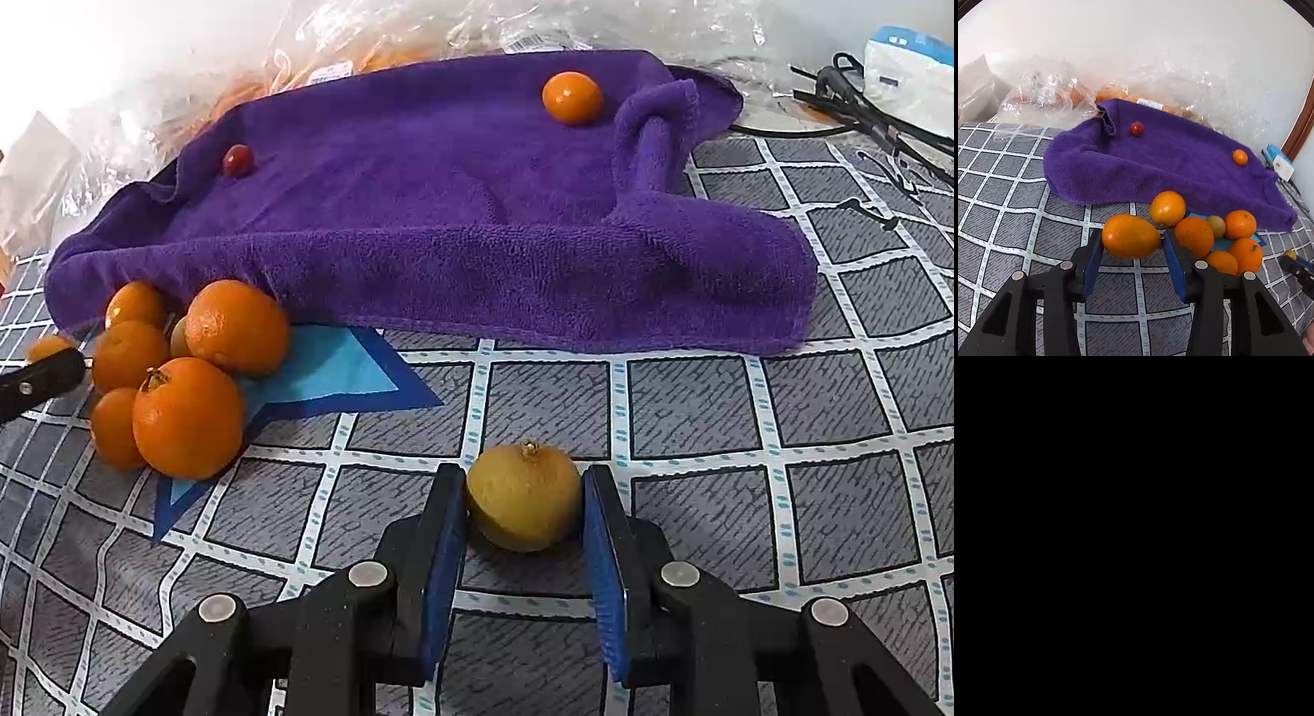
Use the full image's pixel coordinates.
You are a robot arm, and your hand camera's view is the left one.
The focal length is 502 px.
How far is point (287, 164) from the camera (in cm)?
29.1
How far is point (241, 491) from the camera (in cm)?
13.8
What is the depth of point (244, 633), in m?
0.06
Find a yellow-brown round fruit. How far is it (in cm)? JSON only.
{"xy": [524, 498], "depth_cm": 10.4}
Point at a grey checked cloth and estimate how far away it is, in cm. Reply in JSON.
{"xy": [880, 449], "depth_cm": 11.3}
